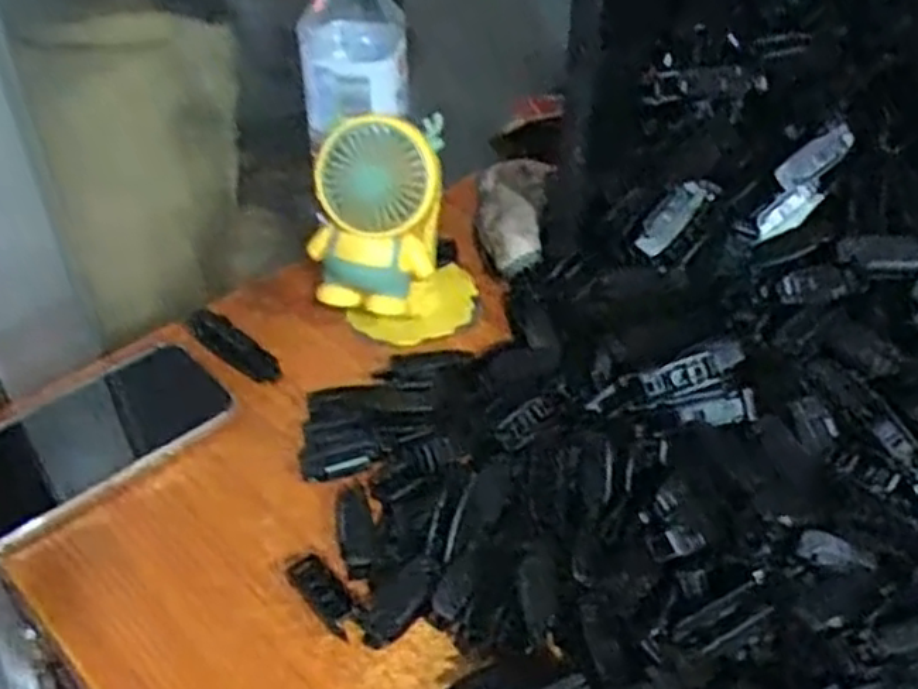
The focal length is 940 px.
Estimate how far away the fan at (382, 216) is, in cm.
56.1
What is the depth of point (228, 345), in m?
0.572
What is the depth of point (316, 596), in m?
0.440
